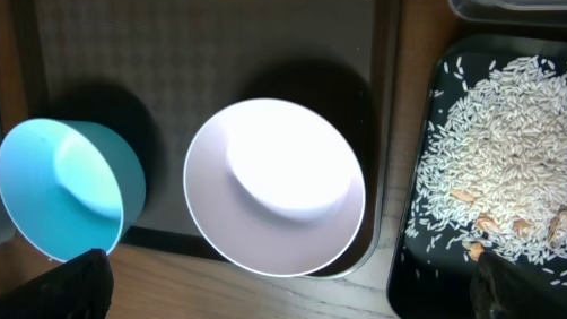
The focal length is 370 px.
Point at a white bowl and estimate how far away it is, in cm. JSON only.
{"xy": [276, 187], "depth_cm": 27.7}
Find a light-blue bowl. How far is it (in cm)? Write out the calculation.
Pixel: (70, 175)
Edge pixels: (0, 190), (145, 190)
Span in the image = 145 − 0 = 145 px
Physical span ≈ 11.8 cm
Depth = focal length × physical span / span in the image = 370 × 11.8 / 145 = 30.1 cm
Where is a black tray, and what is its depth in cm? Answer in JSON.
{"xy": [429, 299], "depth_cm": 26.4}
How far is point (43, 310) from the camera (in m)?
0.070
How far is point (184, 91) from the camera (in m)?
0.283
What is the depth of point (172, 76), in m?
0.282
